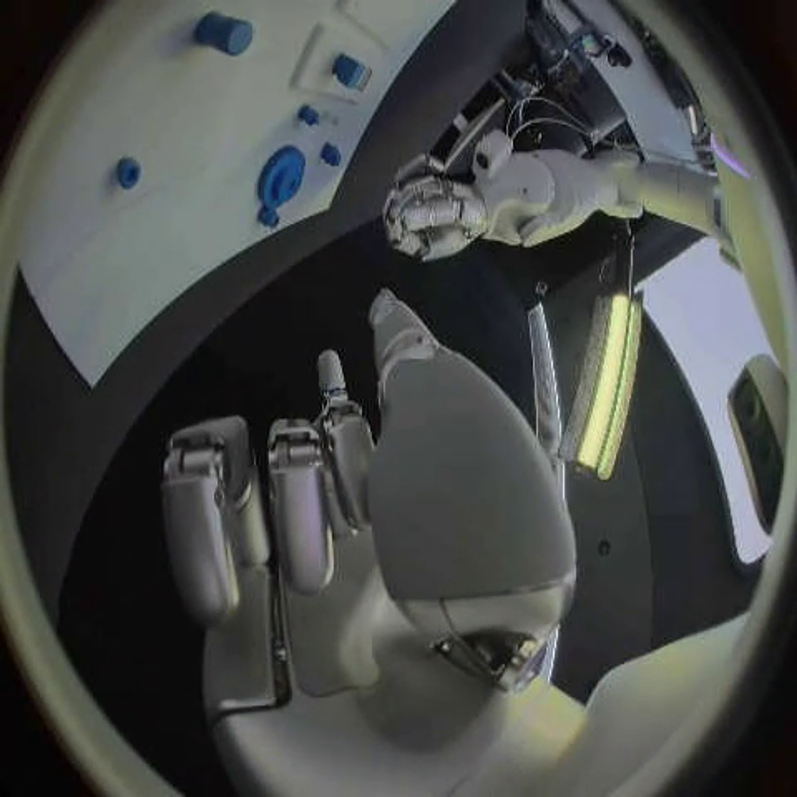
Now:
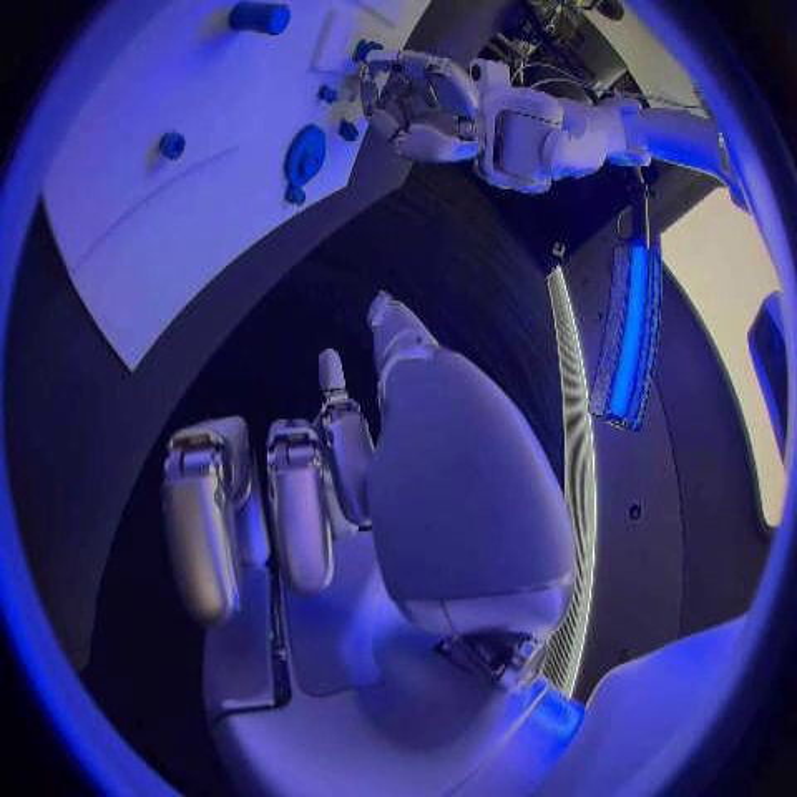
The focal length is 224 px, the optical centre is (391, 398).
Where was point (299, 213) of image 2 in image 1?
[273, 234]
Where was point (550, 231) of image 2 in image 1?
[533, 270]
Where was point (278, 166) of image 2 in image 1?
[250, 188]
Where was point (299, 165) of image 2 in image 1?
[274, 187]
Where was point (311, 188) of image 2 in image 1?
[286, 210]
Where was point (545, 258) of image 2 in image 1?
[527, 295]
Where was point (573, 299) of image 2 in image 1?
[552, 337]
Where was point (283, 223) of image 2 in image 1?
[254, 243]
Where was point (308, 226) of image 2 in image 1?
[283, 247]
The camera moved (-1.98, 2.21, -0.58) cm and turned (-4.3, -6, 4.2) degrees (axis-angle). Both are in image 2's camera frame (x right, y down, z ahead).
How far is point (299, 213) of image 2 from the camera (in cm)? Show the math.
Same point in image 1: (273, 234)
Lens distortion: too large to triangulate
Estimated depth ≈ 27.0 cm
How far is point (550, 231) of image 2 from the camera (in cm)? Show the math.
Same point in image 1: (533, 270)
Lens distortion: too large to triangulate
Estimated depth ≈ 187.5 cm
